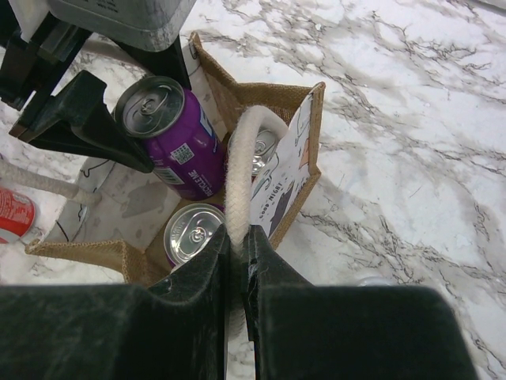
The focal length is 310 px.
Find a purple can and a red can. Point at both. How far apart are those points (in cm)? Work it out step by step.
Purple can: at (156, 111), depth ≈ 22.0 cm
Red can: at (16, 206), depth ≈ 36.5 cm
Offset across the image ≈ 22.6 cm
Depth offset = 36.5 - 22.0 = 14.5 cm
Straight-line distance = √(offset across the image² + depth offset²) = √(22.6² + 14.5²) = 26.9 cm
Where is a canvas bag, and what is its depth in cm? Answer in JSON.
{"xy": [143, 265], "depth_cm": 22.6}
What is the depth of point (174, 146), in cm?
22.1
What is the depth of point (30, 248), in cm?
20.6
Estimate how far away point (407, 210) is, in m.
0.347
